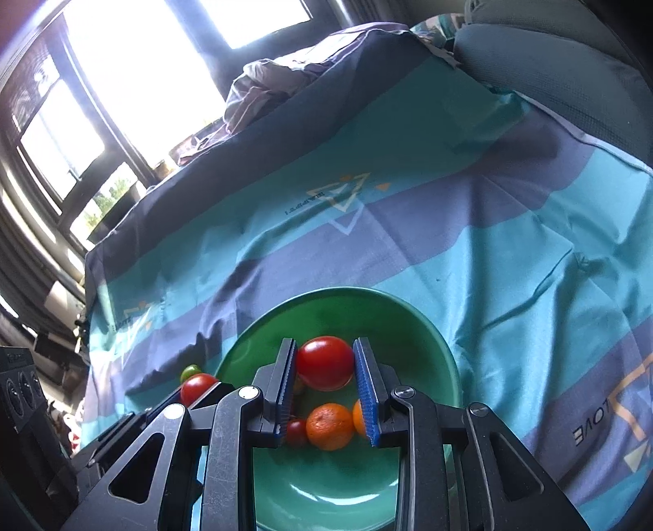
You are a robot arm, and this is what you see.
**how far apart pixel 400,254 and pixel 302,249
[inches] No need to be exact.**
6

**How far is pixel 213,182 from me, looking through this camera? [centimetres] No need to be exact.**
54

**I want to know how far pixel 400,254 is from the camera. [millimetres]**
317

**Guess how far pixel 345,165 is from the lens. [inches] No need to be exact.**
20

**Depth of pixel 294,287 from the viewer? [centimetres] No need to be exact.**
36

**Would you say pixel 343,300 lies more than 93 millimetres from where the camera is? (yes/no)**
Yes

